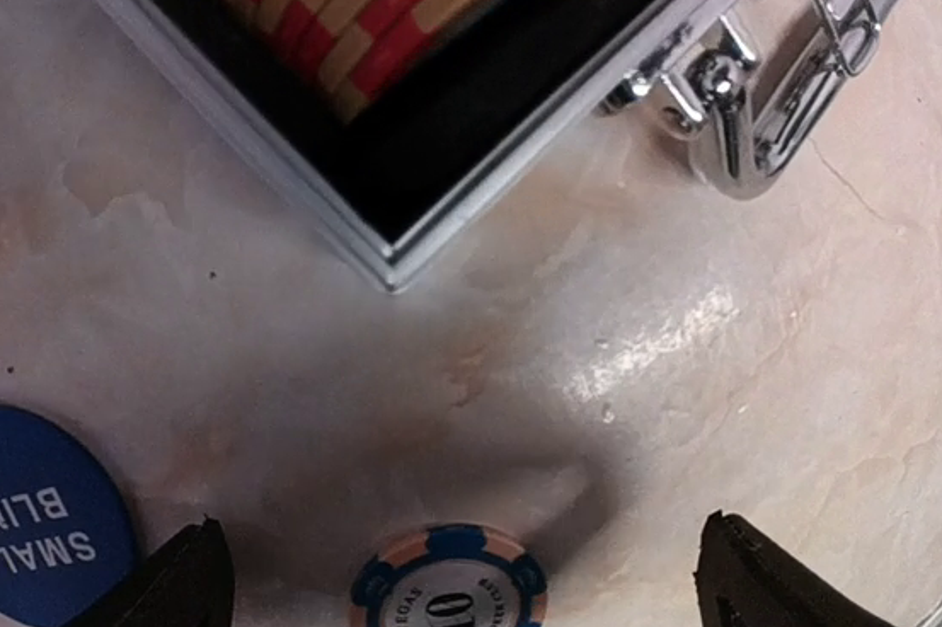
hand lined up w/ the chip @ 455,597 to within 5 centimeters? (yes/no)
Yes
